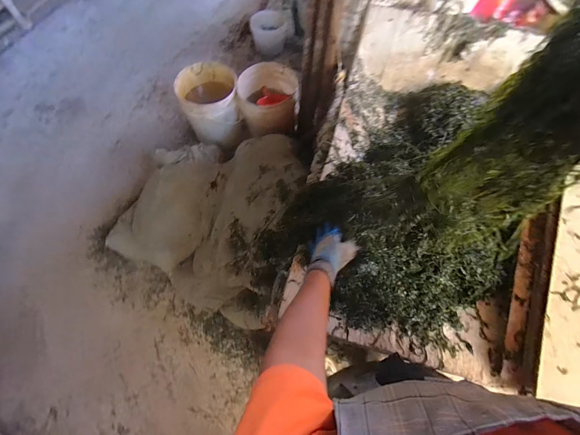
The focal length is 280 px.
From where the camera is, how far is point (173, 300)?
132.0 centimetres

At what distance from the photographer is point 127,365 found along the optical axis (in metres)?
1.178

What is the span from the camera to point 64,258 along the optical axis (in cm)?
140.5

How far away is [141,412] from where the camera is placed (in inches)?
43.59

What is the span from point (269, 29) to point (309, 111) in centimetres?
111.2

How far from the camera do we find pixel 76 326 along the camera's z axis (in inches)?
49.40

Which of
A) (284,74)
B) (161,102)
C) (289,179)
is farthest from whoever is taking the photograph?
(161,102)

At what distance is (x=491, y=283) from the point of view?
61.6cm

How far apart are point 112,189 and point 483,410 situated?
5.790 ft

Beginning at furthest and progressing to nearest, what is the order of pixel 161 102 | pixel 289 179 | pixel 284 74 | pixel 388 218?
pixel 161 102 > pixel 284 74 > pixel 289 179 > pixel 388 218

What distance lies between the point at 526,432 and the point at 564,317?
0.517 meters

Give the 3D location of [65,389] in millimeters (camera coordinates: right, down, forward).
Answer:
(-906, 693, 1137)

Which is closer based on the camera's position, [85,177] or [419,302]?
[419,302]

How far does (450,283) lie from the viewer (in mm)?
631

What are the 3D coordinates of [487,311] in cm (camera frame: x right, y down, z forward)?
(44.9, 21.3, 64.1)

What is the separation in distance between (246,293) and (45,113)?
6.346 feet

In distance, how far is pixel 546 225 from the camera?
1.980ft

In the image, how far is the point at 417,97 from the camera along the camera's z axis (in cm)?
83.7

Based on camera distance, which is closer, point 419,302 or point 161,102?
point 419,302

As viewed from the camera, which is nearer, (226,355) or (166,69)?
(226,355)

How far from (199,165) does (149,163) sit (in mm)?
458

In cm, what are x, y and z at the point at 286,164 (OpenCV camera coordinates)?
(-1.2, -21.4, 113.6)

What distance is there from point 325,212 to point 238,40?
1935 millimetres
